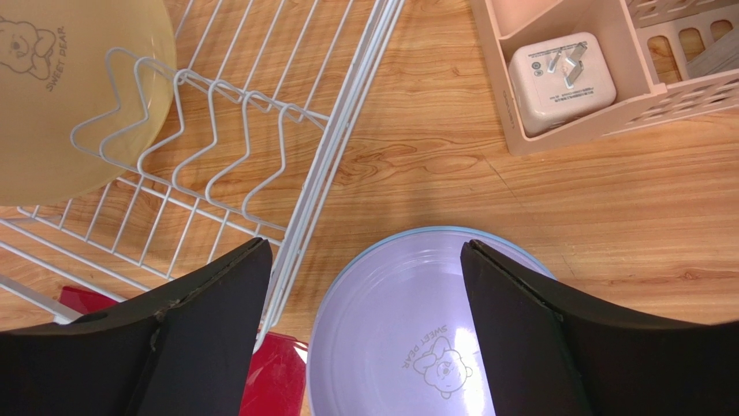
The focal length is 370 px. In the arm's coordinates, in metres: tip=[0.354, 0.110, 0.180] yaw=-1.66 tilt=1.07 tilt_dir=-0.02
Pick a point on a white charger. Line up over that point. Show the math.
White charger: at (558, 68)
Going straight down, the gripper lands at: (390, 261)
Gap right in the picture ≈ 0.119 m
Gap up in the picture ≈ 0.127 m
Picture right, in the arm's axes = (cos(yaw), sin(yaw)) = (cos(-1.66), sin(-1.66)) = (-0.089, -0.996)
Picture up, in the arm's axes = (-sin(yaw), cos(yaw)) = (0.996, -0.089)
Move = gap right * picture right + gap up * picture up = 0.119 * (-0.089, -0.996) + 0.127 * (0.996, -0.089) = (0.116, -0.130) m
Target = tip + move = (0.354, 0.110) + (0.116, -0.130) = (0.470, -0.020) m
Length of the move = sqrt(0.116^2 + (-0.130)^2) = 0.174 m
Lined up before the move (within 0.02 m)? 0.174 >= 0.02, so no
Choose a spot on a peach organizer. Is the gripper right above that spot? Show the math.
Peach organizer: at (517, 23)
Going straight down, the gripper lands at: (390, 261)
Gap right in the picture ≈ 0.106 m
Gap up in the picture ≈ 0.187 m
Picture right, in the arm's axes = (cos(yaw), sin(yaw)) = (cos(-1.66), sin(-1.66)) = (-0.089, -0.996)
Picture up, in the arm's axes = (-sin(yaw), cos(yaw)) = (0.996, -0.089)
Move = gap right * picture right + gap up * picture up = 0.106 * (-0.089, -0.996) + 0.187 * (0.996, -0.089) = (0.177, -0.122) m
Target = tip + move = (0.354, 0.110) + (0.177, -0.122) = (0.531, -0.012) m
Length of the move = sqrt(0.177^2 + (-0.122)^2) = 0.215 m
Lined up (within 0.02 m)? 0.215 >= 0.02, so no
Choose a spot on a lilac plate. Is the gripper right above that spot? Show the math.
Lilac plate: at (394, 350)
Going straight down, the gripper lands at: (390, 261)
Gap right in the picture ≈ 0.000 m
Gap up in the picture ≈ -0.067 m
Picture right, in the arm's axes = (cos(yaw), sin(yaw)) = (cos(-1.66), sin(-1.66)) = (-0.089, -0.996)
Picture up, in the arm's axes = (-sin(yaw), cos(yaw)) = (0.996, -0.089)
Move = gap right * picture right + gap up * picture up = 0.000 * (-0.089, -0.996) + (-0.067) * (0.996, -0.089) = (-0.067, 0.006) m
Target = tip + move = (0.354, 0.110) + (-0.067, 0.006) = (0.287, 0.116) m
Length of the move = sqrt((-0.067)^2 + 0.006^2) = 0.067 m
Lined up (within 0.02 m)? 0.067 >= 0.02, so no
